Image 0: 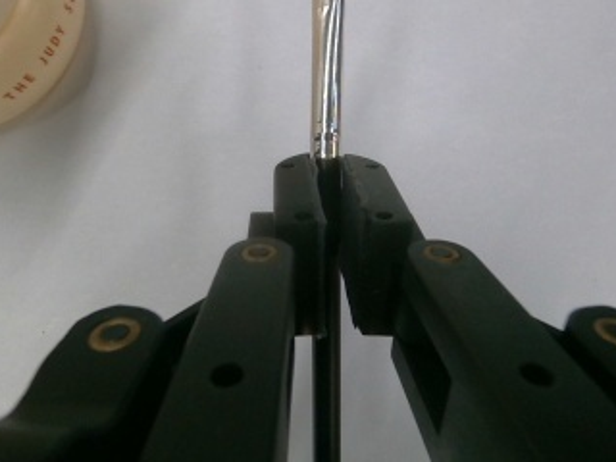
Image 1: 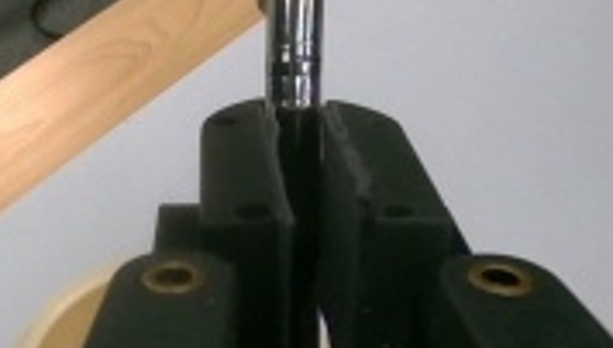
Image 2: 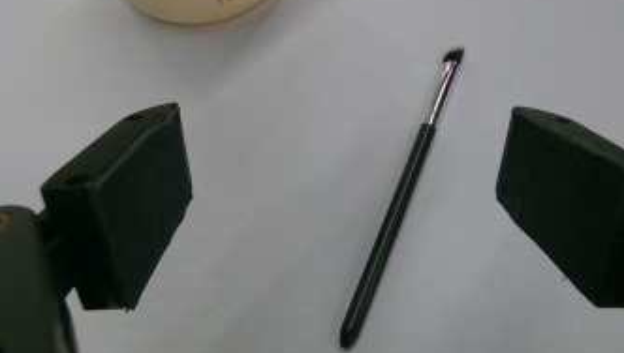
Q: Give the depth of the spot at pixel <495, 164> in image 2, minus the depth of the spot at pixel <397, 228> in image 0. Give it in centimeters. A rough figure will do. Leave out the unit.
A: 9
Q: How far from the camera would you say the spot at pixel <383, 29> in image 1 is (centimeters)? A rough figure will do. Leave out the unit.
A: 43
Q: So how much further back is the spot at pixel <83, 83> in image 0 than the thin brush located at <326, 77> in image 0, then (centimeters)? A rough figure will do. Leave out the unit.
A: 5
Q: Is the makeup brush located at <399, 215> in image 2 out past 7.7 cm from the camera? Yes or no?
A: yes
